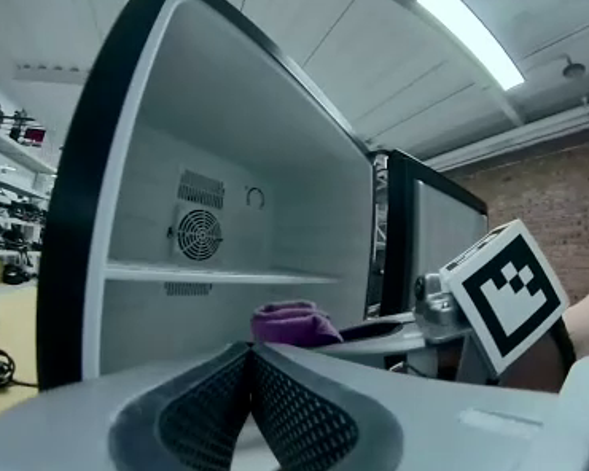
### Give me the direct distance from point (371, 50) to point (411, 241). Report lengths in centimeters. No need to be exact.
roughly 218cm

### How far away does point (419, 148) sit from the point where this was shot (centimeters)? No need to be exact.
It's roughly 343cm from the lens.

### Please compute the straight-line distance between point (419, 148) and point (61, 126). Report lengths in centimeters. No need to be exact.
That's roughly 566cm.

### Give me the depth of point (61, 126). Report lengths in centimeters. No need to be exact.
It's about 251cm away.

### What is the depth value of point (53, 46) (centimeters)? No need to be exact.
Looks like 125cm.

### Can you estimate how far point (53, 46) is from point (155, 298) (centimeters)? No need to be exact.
Straight line: 310cm.

